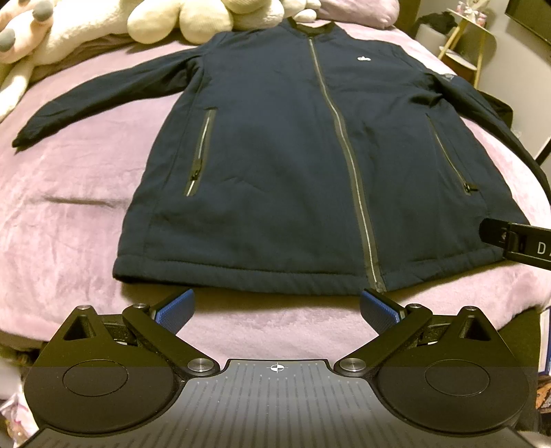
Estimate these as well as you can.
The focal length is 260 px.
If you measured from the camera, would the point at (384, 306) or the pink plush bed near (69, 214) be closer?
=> point at (384, 306)
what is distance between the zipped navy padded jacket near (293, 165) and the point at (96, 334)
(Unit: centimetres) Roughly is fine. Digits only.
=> 25
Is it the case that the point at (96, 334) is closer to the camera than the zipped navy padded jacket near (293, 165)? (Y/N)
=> Y
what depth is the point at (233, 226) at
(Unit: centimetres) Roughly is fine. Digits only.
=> 23
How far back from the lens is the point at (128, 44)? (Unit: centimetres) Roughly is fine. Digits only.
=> 59
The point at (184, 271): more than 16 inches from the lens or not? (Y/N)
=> N
